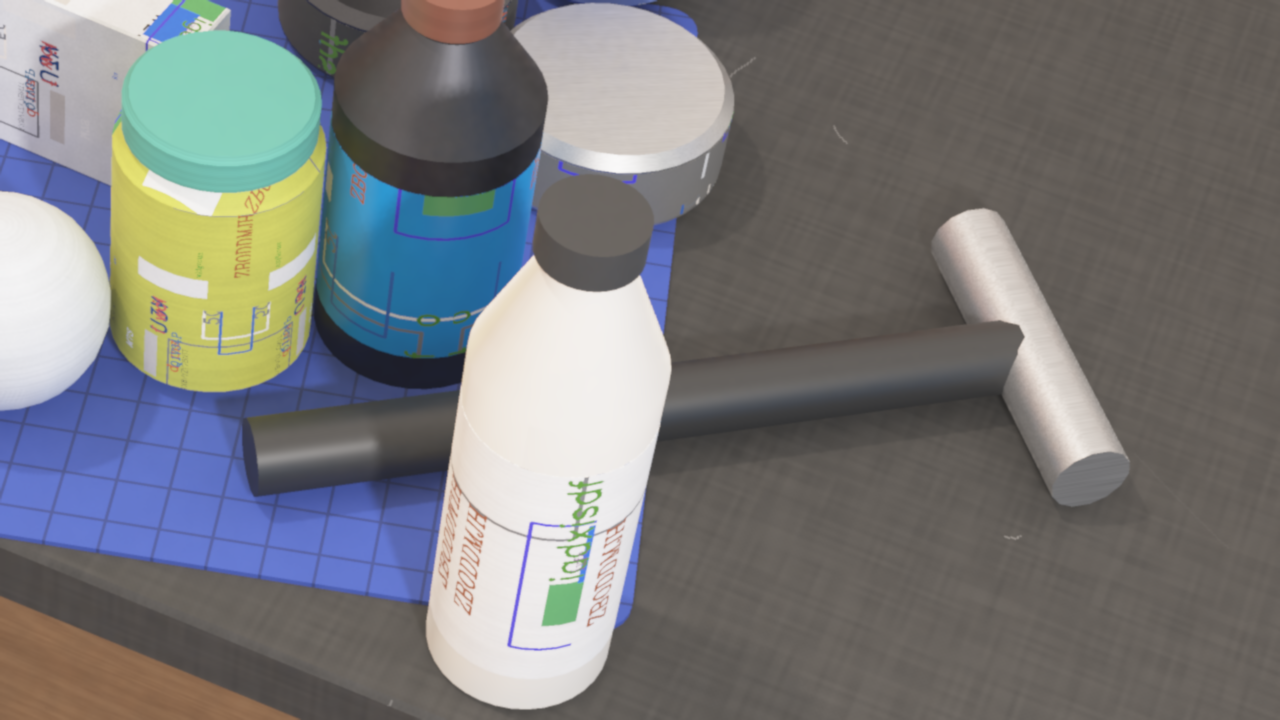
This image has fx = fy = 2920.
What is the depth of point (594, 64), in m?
1.003
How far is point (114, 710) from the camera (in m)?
1.891
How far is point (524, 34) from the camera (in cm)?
100.8
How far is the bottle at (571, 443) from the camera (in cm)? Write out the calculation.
Actual span ≈ 5.4 cm
Edge pixels: (456, 425), (651, 457)
Span in pixels = √((651 - 456)² + (457 - 425)²) = 198 px
Distance from the camera = focal length · actual span / span in pixels = 2920 · 5.4 / 198 = 79.6 cm
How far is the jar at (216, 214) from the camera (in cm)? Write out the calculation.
Actual span ≈ 11.4 cm
Edge pixels: (212, 391), (221, 31)
Span in pixels = √((221 - 212)² + (391 - 31)²) = 360 px
Distance from the camera = focal length · actual span / span in pixels = 2920 · 11.4 / 360 = 92.5 cm
